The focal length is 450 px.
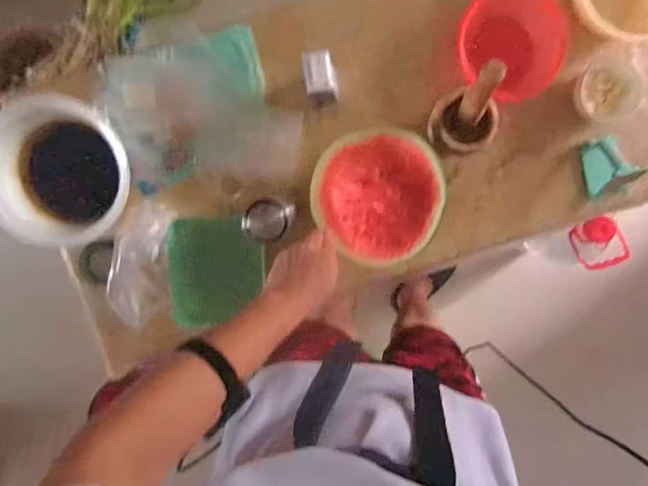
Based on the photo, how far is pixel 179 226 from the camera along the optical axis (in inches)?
30.49

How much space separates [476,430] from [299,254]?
31.2 cm

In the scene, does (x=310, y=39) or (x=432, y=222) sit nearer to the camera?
(x=432, y=222)

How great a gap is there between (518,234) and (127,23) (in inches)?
42.36

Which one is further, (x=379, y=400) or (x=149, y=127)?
(x=149, y=127)

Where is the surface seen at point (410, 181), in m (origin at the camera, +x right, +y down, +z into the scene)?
(0.133, -0.095, 0.671)

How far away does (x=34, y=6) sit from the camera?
122.9 cm

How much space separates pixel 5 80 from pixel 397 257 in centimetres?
102.7

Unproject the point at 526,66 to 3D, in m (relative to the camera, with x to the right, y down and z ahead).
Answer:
(0.343, -0.300, 0.720)

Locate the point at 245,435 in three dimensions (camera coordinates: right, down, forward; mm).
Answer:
(-85, 212, 507)

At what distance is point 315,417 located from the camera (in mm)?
412

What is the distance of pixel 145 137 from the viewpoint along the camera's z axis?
0.80 meters

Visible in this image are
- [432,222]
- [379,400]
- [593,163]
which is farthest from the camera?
[593,163]

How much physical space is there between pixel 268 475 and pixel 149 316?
0.56 metres

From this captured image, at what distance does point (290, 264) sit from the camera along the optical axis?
0.58 m

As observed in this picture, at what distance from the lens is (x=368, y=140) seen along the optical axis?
664mm

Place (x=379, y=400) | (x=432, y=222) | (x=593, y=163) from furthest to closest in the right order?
(x=593, y=163) > (x=432, y=222) > (x=379, y=400)

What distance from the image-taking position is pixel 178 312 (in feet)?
2.63

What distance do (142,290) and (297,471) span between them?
1.833 feet

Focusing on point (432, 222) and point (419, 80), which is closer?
point (432, 222)

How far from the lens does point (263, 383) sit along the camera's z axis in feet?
1.90

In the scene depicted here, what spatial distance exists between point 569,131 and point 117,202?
79.2 centimetres

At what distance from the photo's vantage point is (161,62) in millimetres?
786
